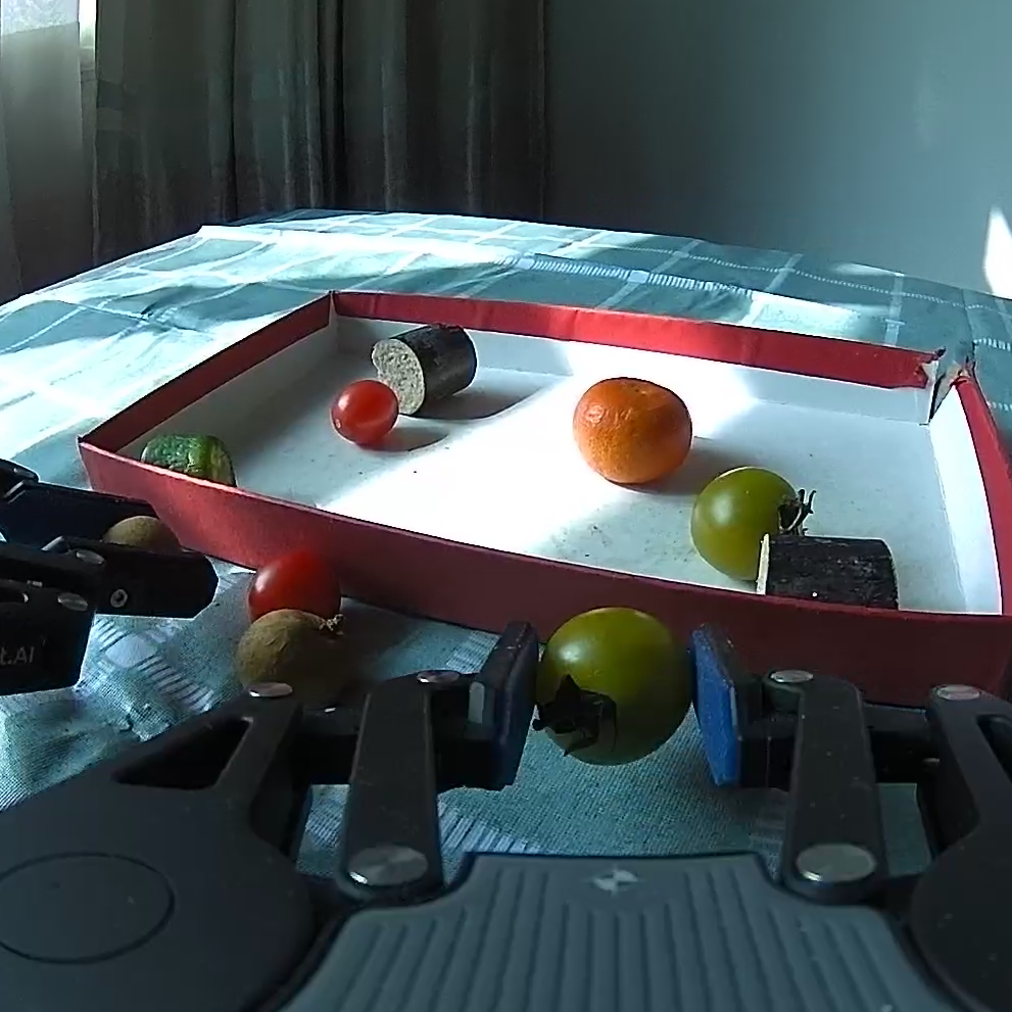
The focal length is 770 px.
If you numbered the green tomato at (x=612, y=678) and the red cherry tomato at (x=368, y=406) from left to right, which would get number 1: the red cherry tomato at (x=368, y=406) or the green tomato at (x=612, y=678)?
the red cherry tomato
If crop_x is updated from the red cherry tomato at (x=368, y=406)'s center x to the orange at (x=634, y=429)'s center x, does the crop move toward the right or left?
right
